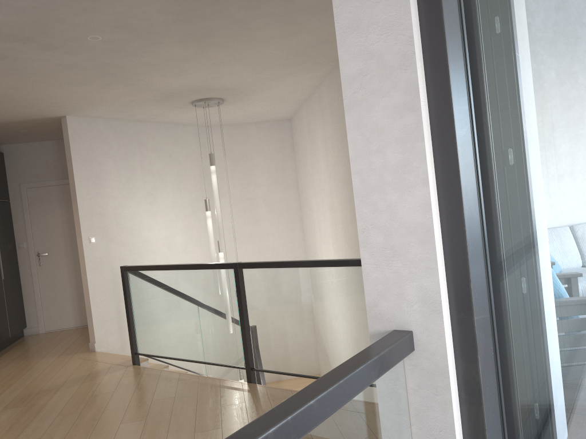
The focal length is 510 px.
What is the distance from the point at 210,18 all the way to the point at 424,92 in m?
2.50

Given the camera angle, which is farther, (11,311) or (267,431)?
(11,311)

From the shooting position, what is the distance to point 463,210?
118cm

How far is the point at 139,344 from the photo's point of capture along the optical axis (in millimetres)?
5037

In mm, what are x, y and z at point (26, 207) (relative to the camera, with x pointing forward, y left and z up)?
(7141, 3756, 165)

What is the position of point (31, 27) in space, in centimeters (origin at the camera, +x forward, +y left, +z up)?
(314, 162, 119)

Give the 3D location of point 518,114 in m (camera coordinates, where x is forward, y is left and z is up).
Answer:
(1.20, -0.54, 0.25)

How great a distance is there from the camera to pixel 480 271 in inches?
48.9

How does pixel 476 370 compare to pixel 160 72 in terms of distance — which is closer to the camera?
pixel 476 370

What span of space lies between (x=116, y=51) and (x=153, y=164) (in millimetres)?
2979

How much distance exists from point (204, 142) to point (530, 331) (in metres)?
6.61

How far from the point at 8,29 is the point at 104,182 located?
10.00 feet

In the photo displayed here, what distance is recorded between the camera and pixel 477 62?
1245mm

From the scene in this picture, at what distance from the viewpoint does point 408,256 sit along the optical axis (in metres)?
1.22

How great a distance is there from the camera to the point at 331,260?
3.61 metres

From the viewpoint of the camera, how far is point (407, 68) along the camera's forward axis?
1.18 m

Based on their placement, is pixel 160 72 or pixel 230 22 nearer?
pixel 230 22

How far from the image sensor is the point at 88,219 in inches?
230

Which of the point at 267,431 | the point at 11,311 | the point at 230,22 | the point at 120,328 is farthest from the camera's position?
the point at 11,311

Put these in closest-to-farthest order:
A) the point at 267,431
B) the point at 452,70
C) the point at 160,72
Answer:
1. the point at 267,431
2. the point at 452,70
3. the point at 160,72

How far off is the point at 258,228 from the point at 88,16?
4.86 m

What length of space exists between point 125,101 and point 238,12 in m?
2.52

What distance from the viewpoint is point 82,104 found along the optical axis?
208 inches
